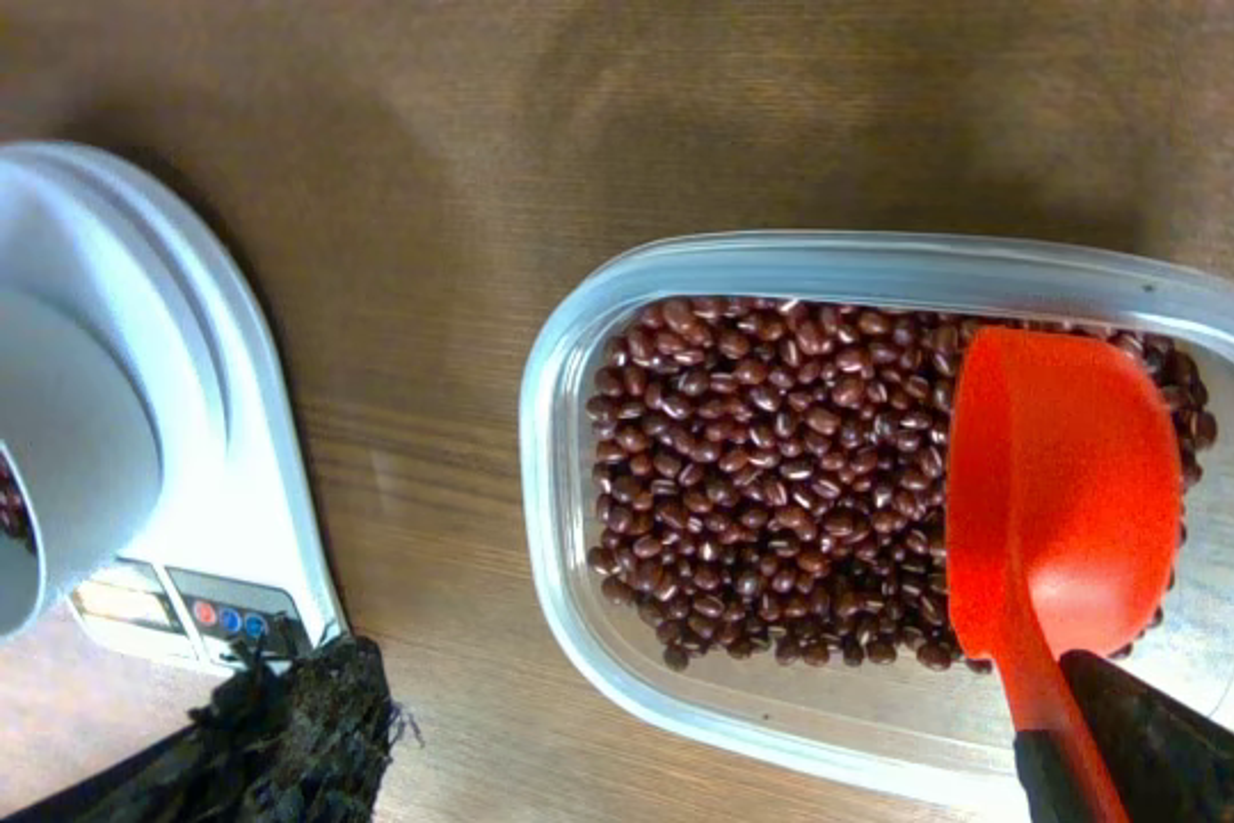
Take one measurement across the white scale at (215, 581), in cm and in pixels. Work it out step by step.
Real size ≈ 22.0 cm
Opposite edges: (88, 146), (223, 673)
Size in the image = √((223 - 88)² + (673 - 146)²) = 544 px
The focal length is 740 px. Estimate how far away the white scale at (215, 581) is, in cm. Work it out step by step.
Depth = focal length × real size / size in the image = 740 × 22.0 / 544 = 29.9 cm
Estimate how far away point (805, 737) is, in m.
0.172
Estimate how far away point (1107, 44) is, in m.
0.170
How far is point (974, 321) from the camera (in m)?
0.157
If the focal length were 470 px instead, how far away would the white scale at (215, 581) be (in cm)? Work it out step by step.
Depth = focal length × real size / size in the image = 470 × 22.0 / 544 = 19.0 cm
